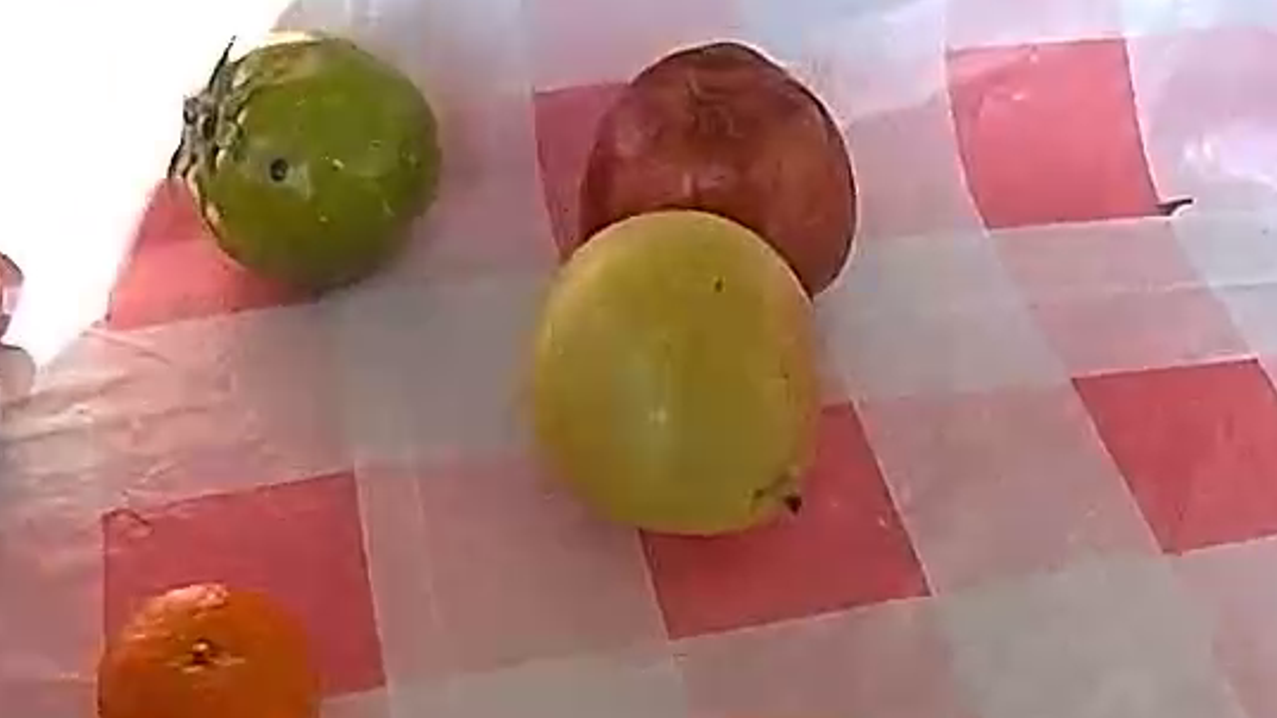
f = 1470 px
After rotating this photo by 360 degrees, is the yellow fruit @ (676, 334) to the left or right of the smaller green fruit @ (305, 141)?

right

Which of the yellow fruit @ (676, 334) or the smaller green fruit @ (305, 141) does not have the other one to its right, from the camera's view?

the yellow fruit

